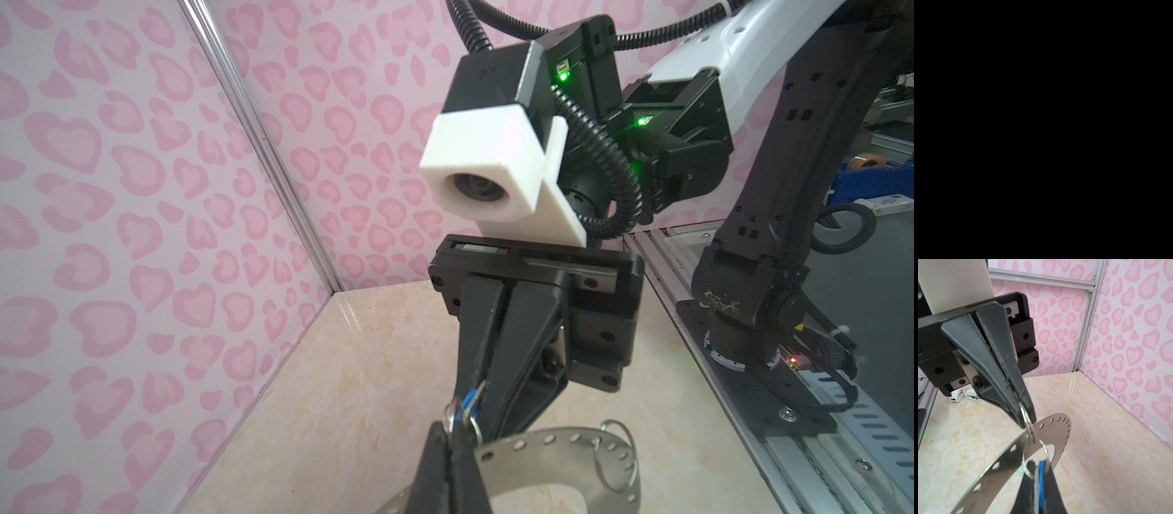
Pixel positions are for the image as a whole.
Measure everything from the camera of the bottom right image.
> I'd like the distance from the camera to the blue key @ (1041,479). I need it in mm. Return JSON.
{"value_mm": 75}
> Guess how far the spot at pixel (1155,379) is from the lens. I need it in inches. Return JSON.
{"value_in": 20.6}
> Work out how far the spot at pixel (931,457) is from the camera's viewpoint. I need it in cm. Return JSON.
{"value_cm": 34.7}
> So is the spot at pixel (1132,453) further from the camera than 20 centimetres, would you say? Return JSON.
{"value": true}
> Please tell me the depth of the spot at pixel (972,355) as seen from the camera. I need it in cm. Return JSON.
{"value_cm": 8.2}
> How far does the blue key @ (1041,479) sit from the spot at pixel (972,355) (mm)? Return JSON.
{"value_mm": 75}
